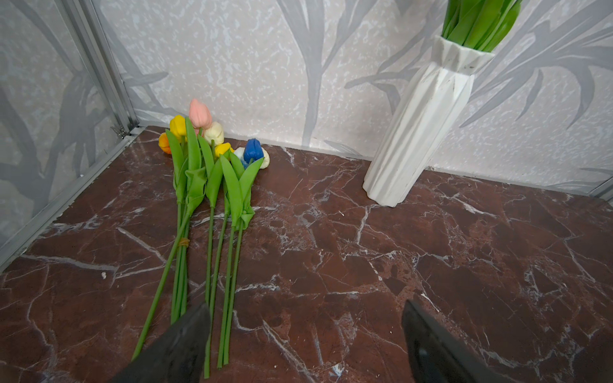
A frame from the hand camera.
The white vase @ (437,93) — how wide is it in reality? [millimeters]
around 75 millimeters
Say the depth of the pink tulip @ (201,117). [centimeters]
around 35.2 centimeters
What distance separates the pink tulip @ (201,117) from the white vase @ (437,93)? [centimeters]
around 34.7 centimeters
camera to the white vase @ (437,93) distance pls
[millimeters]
around 269 millimeters
